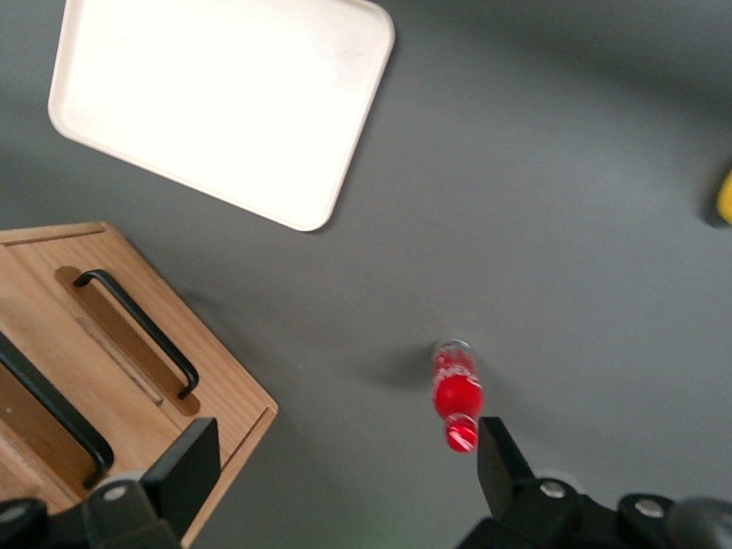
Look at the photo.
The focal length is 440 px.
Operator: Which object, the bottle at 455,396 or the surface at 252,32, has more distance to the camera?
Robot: surface at 252,32
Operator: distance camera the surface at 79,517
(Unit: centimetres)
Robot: 9.7
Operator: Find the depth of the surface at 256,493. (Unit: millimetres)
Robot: 652
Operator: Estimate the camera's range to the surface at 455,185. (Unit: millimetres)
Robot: 527
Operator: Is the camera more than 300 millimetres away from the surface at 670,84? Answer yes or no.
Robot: yes
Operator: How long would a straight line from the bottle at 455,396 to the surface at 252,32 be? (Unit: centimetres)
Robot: 46.8
